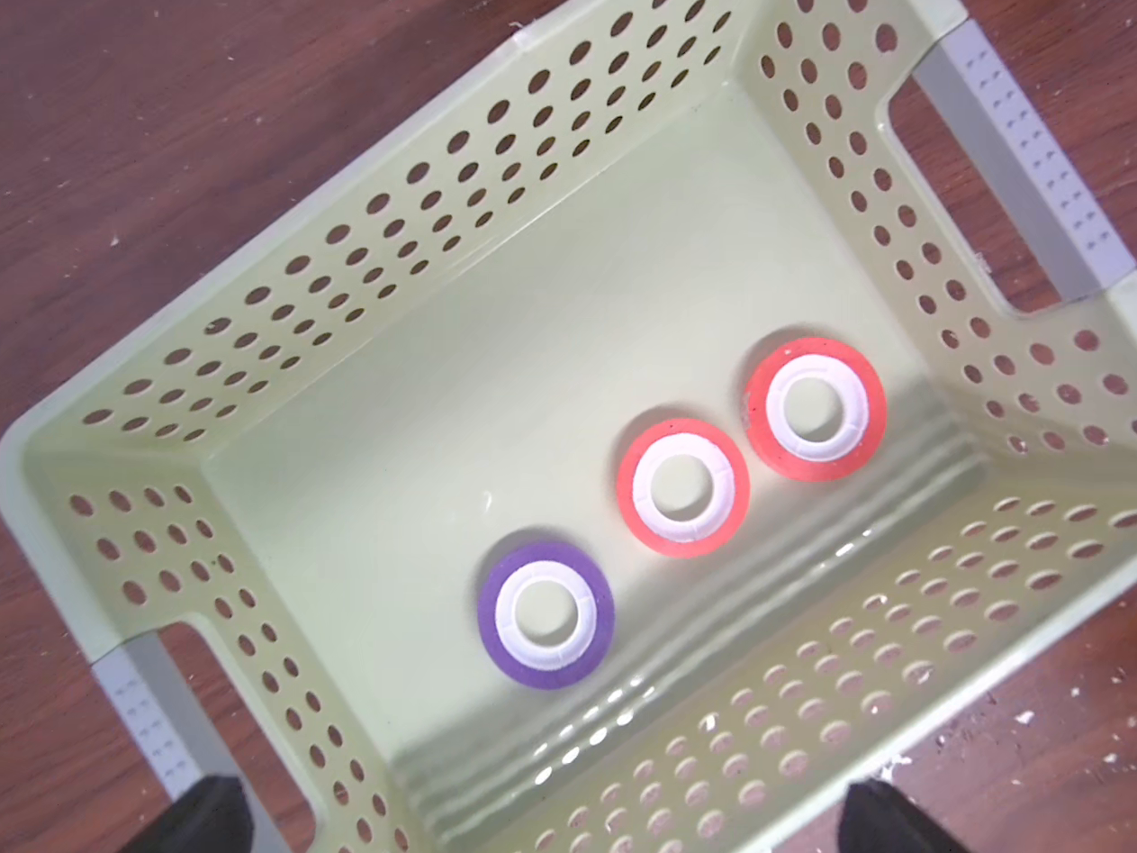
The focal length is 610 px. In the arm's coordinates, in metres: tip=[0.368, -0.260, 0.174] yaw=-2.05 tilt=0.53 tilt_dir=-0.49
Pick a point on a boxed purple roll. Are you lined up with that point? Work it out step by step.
Boxed purple roll: pixel (545, 615)
Spot straight below the gripper: (547, 604)
Error right in the image ≈ -0.001 m
Error up in the image ≈ -0.005 m
Image right, in the arm's axes = (cos(yaw), sin(yaw)) = (cos(-2.05), sin(-2.05)) = (-0.461, -0.887)
Image up, in the arm's axes = (-sin(yaw), cos(yaw)) = (0.887, -0.461)
Move = error right × image right + error up × image up = -0.001 × (-0.461, -0.887) + (-0.005) × (0.887, -0.461) = (-0.004, 0.003) m
Target = tip + move = (0.368, -0.260) + (-0.004, 0.003) = (0.364, -0.257) m
Distance to move = √((-0.004)² + 0.003²) = 0.005 m
Lined up (within 0.02 m)? 0.005 < 0.02, so yes
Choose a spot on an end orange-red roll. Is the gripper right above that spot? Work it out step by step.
End orange-red roll: pixel (815, 410)
Spot straight below the gripper: (547, 604)
Error right in the image ≈ 0.111 m
Error up in the image ≈ 0.073 m
Image right, in the arm's axes = (cos(yaw), sin(yaw)) = (cos(-2.05), sin(-2.05)) = (-0.461, -0.887)
Image up, in the arm's axes = (-sin(yaw), cos(yaw)) = (0.887, -0.461)
Move = error right × image right + error up × image up = 0.111 × (-0.461, -0.887) + 0.073 × (0.887, -0.461) = (0.014, -0.132) m
Target = tip + move = (0.368, -0.260) + (0.014, -0.132) = (0.382, -0.392) m
Distance to move = √(0.014² + (-0.132)²) = 0.133 m
Lined up (within 0.02 m)? 0.133 ≥ 0.02, so no
